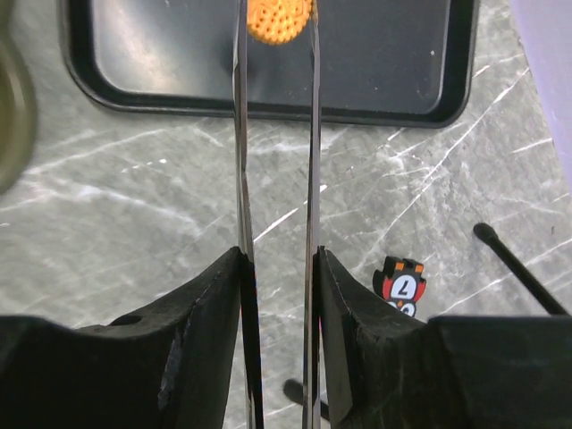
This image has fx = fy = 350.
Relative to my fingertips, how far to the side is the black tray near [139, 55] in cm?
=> Left by 11.1 cm.
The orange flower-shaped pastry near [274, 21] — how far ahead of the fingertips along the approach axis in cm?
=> 13.5 cm.
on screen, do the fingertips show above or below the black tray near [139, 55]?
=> Below.
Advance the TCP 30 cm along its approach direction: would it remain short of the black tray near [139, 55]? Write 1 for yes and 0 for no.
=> 0
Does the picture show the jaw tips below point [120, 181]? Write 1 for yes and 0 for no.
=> 1.
